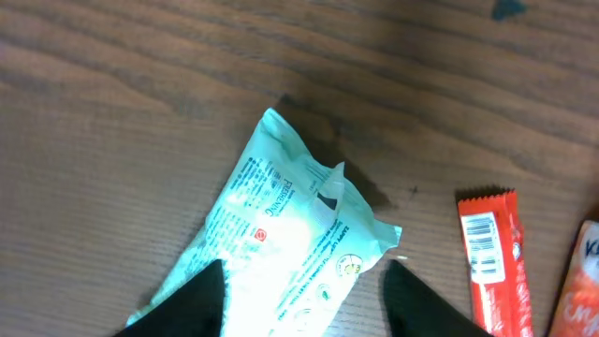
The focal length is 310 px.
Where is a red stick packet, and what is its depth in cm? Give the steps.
Position in the image: (491, 227)
Endpoints: (471, 271), (523, 263)
Apparent size = √((523 − 471)² + (271 − 263)²) = 53 px
Physical size ≈ 2.5 cm
Distance from the camera = focal length × physical size ÷ apparent size = 310 × 2.5 ÷ 53 = 14.6 cm
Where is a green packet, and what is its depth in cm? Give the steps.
Position in the image: (292, 230)
Endpoints: (206, 220), (338, 307)
Apparent size = √((338 − 206)² + (307 − 220)²) = 158 px
Physical size ≈ 7.1 cm
Distance from the camera = focal length × physical size ÷ apparent size = 310 × 7.1 ÷ 158 = 13.9 cm
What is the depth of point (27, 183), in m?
0.159
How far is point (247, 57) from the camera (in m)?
0.149
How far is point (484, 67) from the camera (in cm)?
14.6
